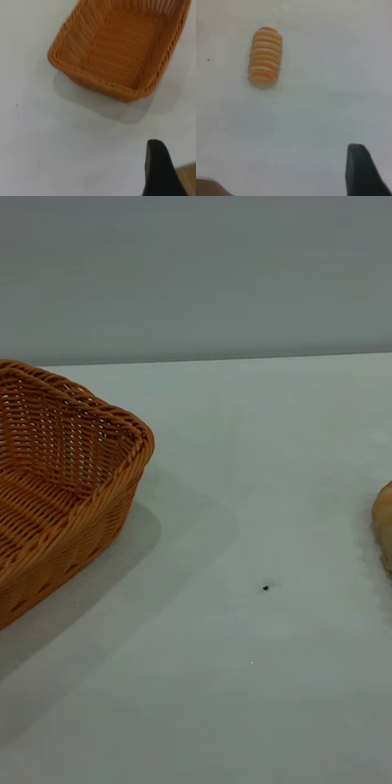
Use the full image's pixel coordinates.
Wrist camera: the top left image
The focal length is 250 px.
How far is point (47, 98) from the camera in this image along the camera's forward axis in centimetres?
51.8

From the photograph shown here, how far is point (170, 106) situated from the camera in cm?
49.2

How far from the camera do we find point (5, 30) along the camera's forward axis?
61.6 cm

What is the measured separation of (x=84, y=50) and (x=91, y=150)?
8.46 inches

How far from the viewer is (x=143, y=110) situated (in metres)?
0.491

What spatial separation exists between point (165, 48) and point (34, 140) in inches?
11.50

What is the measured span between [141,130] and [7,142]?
255 mm

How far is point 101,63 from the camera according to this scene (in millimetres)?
535

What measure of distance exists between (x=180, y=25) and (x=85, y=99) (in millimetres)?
227

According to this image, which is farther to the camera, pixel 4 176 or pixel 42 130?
pixel 42 130

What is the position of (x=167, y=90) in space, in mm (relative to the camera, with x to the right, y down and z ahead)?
(142, -16, 510)

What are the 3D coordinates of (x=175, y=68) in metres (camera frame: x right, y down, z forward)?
(0.165, -0.063, 0.535)

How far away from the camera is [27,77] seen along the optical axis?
0.546 m

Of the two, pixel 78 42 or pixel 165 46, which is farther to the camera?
pixel 78 42

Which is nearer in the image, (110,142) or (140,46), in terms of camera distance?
(110,142)

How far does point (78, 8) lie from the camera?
0.502 m

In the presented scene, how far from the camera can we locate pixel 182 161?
439 millimetres
